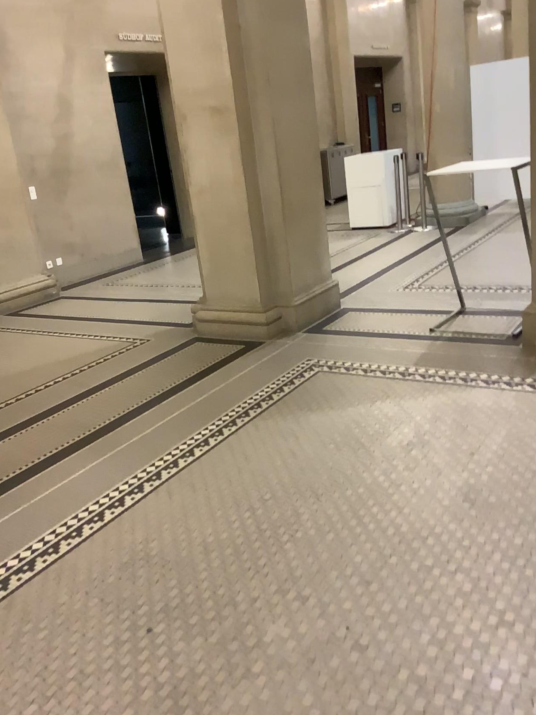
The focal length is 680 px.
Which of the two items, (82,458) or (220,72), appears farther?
(220,72)

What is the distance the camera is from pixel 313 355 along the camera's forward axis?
467 centimetres

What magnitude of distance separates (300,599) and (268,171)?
339 centimetres

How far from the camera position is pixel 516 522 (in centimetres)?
259

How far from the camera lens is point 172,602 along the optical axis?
2381 millimetres

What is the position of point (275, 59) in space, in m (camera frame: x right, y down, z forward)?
(0.05, -2.10, 4.76)

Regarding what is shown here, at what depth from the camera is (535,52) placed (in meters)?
3.86

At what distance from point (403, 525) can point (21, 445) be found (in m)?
2.26

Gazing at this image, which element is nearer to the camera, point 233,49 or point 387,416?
point 387,416

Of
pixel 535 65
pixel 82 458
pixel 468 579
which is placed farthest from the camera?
pixel 535 65

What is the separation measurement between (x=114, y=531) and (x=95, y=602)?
454 mm

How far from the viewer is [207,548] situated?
8.76ft

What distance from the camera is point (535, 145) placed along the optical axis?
4123 mm

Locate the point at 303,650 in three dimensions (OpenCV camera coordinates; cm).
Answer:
(11, 89, 209)

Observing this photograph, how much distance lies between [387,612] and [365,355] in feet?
8.18

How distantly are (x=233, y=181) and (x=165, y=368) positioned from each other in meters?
1.45

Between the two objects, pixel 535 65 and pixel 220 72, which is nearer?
pixel 535 65

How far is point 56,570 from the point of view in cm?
264

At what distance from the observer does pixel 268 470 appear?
3.21 m

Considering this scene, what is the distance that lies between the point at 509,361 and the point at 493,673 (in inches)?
99.1

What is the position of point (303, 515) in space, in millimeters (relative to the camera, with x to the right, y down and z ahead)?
(147, 646, 2806)

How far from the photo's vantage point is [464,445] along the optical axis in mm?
3210

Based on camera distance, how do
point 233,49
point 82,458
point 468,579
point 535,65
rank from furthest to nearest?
point 233,49 → point 535,65 → point 82,458 → point 468,579
